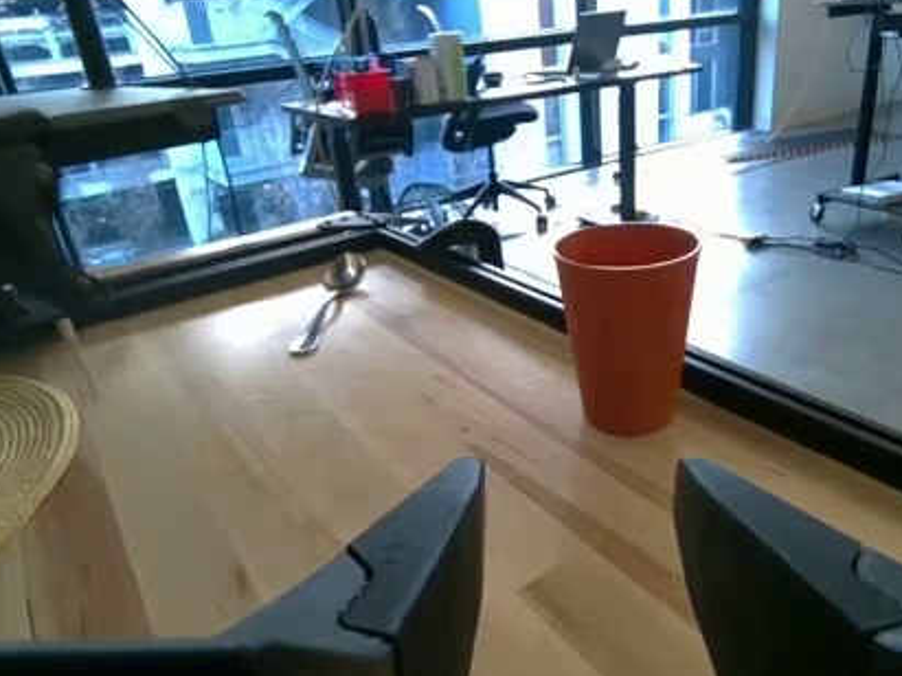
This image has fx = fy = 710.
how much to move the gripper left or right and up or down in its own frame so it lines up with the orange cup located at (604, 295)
3.0 centimeters right, 3.9 centimeters down

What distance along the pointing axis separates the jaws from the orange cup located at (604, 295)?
25.6 centimeters

